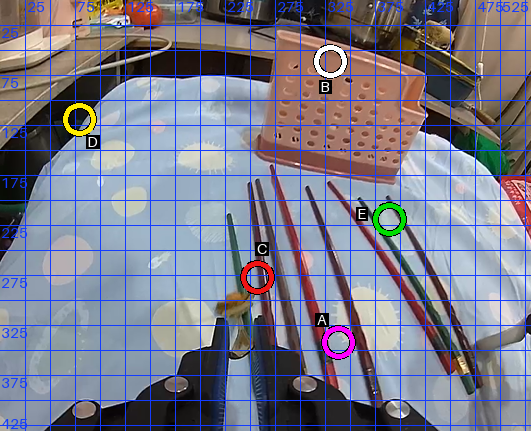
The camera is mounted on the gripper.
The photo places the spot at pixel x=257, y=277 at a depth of 23.7 cm.
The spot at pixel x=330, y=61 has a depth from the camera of 26.8 cm.
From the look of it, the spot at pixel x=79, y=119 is 63.2 cm from the camera.
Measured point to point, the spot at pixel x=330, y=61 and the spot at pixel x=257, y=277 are 21.7 cm apart.
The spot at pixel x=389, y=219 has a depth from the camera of 32.5 cm.
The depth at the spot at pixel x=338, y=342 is 21.1 cm.
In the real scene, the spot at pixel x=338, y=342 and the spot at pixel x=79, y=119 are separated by 75.2 cm, point to point.
